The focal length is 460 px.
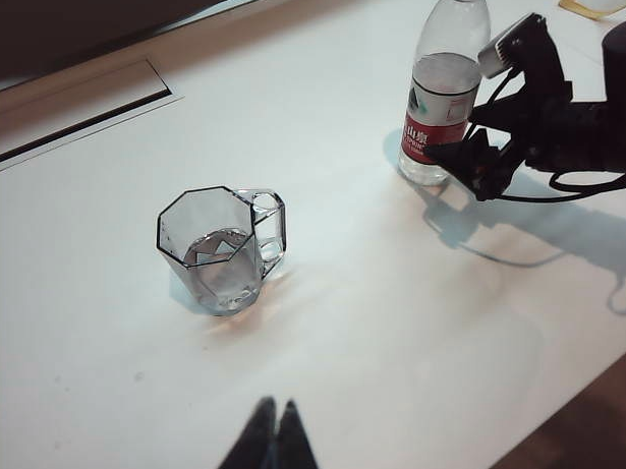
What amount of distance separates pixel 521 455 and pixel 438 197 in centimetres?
26.5

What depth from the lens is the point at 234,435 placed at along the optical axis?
1.256ft

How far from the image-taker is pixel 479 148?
41.0cm

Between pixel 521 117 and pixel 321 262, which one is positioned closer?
pixel 521 117

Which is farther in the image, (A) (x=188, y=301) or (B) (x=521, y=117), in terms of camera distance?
(A) (x=188, y=301)

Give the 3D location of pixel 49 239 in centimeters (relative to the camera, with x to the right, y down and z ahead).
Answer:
(-28.3, 0.5, 50.6)

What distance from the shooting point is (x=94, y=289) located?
468mm

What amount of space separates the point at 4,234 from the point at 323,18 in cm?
53.5

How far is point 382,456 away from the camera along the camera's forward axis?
0.368 metres

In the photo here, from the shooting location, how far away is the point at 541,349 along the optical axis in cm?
41.1

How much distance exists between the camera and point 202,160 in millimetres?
565

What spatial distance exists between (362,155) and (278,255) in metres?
0.179

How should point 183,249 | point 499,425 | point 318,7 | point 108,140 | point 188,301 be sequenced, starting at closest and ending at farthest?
point 499,425 → point 183,249 → point 188,301 → point 108,140 → point 318,7

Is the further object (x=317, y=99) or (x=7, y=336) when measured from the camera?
(x=317, y=99)

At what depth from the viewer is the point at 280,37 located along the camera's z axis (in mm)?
707

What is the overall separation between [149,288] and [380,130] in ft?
1.083

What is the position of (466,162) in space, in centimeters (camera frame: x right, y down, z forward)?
(13.9, -6.5, 41.4)

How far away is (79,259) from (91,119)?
0.223 metres

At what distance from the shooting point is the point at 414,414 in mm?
385

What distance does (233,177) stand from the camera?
54.6 cm

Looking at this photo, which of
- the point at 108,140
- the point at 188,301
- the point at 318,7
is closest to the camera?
the point at 188,301

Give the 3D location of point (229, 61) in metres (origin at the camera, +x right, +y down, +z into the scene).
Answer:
(-0.121, -0.252, 0.677)

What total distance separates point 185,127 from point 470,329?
420 millimetres
